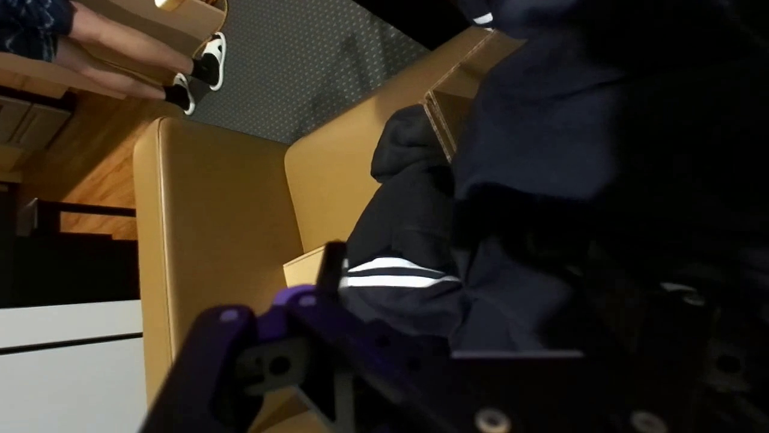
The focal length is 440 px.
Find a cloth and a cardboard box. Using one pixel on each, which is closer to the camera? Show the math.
Cloth: pixel (36, 20), depth ≈ 160.9 cm
Cardboard box: pixel (447, 103), depth ≈ 37.4 cm
Comparison: 37.4 < 160.9
Answer: cardboard box
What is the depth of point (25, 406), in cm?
143.2
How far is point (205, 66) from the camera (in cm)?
202.7
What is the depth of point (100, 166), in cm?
281.9
